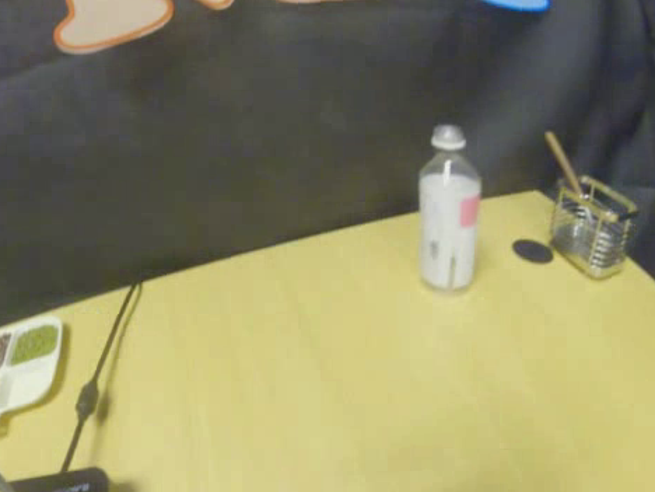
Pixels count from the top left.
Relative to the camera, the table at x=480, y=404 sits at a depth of 37.0 centimetres.
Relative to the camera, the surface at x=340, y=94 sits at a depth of 53.4 centimetres.
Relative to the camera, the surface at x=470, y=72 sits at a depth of 56.0 centimetres.
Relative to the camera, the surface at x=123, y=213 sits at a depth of 52.4 centimetres.
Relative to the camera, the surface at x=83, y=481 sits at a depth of 24.9 centimetres.
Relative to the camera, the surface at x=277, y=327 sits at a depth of 48.1 centimetres.
